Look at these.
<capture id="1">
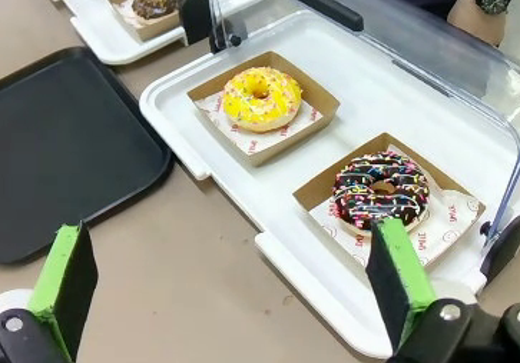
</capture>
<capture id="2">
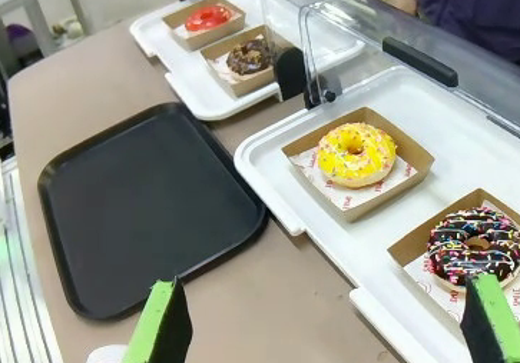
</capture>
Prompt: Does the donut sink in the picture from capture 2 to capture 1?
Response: no

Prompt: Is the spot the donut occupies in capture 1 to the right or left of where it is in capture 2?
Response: left

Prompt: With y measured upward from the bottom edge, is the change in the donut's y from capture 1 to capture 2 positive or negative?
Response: negative

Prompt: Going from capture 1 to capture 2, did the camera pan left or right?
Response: left

